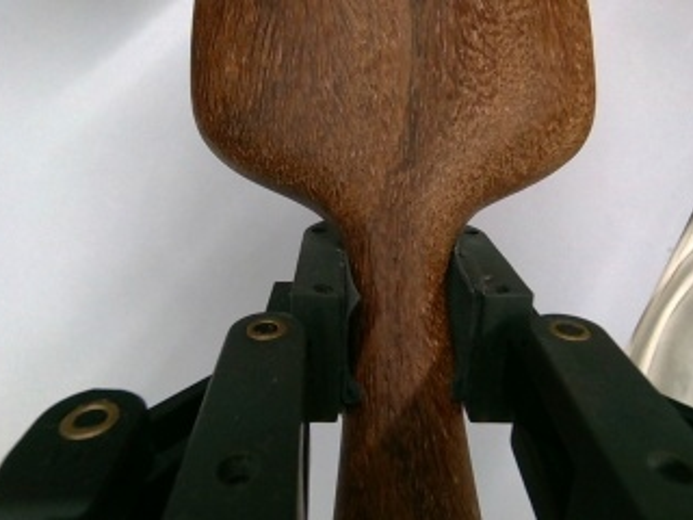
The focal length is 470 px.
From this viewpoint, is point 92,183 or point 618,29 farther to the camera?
point 618,29

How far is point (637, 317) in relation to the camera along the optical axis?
0.21 meters

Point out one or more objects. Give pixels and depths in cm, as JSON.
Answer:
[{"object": "brush", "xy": [393, 120], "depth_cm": 9.5}]

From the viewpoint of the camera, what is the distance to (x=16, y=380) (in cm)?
17.7

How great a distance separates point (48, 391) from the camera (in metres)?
0.18

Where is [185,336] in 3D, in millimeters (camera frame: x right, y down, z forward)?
(-64, 30, 187)

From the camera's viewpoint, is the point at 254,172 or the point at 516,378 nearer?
the point at 516,378

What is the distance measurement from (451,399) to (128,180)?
0.579 feet

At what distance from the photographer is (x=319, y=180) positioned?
96mm

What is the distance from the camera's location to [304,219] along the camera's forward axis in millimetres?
207

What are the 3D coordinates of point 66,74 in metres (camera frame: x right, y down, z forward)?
(-0.131, -0.086, 0.221)

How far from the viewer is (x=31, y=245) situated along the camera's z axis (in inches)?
7.63

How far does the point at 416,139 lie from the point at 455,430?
0.06 m

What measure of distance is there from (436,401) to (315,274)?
32 mm

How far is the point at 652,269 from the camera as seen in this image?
0.703 feet

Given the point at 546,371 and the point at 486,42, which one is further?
the point at 486,42

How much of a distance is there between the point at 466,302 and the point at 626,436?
0.115 ft

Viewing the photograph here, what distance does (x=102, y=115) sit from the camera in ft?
0.71
